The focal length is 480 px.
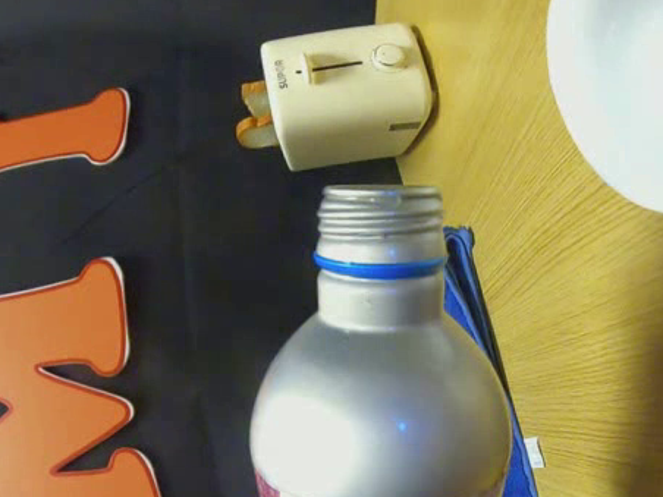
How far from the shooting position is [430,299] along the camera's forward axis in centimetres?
9.3

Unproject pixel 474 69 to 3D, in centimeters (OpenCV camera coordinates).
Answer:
(10.3, -15.9, 32.4)

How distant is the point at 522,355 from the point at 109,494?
45.5 cm

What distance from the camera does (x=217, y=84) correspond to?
552 mm

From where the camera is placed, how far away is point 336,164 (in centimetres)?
56.9

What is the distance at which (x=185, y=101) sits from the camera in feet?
1.822

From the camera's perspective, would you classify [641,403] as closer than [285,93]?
Yes

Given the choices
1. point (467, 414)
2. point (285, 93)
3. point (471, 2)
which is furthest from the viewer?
point (285, 93)

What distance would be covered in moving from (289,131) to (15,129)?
443 millimetres

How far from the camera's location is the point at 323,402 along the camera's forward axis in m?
0.086

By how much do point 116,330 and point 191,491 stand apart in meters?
0.222

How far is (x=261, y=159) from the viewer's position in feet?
1.864

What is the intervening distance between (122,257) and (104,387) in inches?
7.19

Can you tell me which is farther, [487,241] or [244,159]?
[244,159]

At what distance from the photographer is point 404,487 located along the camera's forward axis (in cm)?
7.6

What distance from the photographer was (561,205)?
239mm

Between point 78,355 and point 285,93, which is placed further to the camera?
point 78,355

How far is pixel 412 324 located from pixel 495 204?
266 millimetres

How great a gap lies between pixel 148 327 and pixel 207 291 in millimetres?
86

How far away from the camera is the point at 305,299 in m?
0.555

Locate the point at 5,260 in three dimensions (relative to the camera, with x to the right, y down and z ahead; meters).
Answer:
(-0.441, -0.004, 0.525)

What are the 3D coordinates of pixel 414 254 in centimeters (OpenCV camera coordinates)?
(1.6, 0.1, 9.0)

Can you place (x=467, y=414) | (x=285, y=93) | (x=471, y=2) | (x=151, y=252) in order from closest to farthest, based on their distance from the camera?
1. (x=467, y=414)
2. (x=471, y=2)
3. (x=285, y=93)
4. (x=151, y=252)
